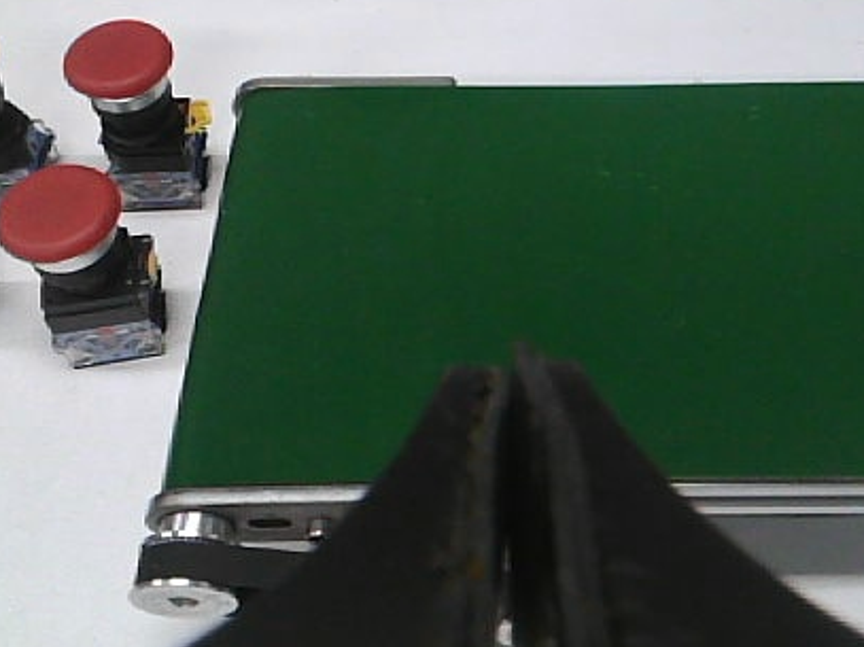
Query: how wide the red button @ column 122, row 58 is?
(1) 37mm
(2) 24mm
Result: 1
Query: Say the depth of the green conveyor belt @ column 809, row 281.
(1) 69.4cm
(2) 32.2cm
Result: 2
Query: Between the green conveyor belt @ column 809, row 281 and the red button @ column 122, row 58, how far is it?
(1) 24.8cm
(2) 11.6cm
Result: 1
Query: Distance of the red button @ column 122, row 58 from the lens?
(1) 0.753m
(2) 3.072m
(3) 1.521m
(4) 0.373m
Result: 4
